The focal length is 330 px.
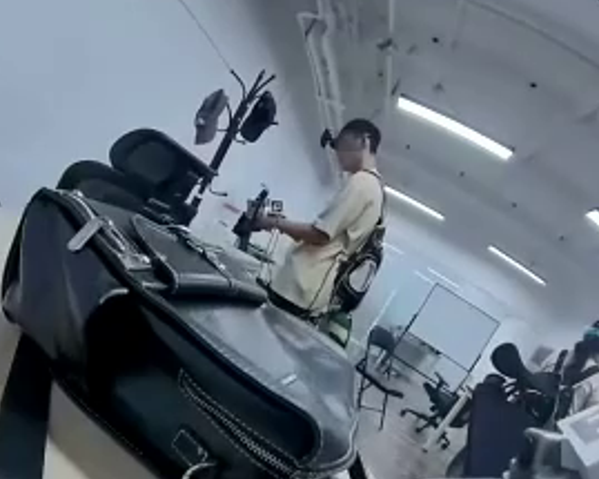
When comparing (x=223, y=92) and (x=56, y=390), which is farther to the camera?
(x=223, y=92)

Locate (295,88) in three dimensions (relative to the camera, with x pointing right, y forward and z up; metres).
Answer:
(0.003, 3.734, 1.629)

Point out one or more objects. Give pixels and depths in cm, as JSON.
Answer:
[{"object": "bag", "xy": [199, 362], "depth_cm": 17.5}, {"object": "shoulder strap", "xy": [12, 437], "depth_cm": 11.4}]

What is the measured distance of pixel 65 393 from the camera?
18.4cm

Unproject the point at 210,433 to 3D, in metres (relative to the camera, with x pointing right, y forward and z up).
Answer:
(-0.046, 0.164, -0.108)

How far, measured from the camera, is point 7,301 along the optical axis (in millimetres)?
207

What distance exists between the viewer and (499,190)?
4626 millimetres

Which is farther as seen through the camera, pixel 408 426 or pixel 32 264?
pixel 408 426

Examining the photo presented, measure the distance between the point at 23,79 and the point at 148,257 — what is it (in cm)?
164.5

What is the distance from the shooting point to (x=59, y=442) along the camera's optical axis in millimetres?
141

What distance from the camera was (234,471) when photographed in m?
0.156

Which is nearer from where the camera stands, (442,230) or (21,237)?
(21,237)

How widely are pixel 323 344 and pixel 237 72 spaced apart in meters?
2.893

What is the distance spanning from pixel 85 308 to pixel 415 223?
560.2 cm

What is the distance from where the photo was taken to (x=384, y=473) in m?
2.054

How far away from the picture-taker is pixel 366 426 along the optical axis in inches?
107.00

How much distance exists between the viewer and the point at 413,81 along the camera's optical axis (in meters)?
3.772

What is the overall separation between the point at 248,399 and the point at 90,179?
793 millimetres
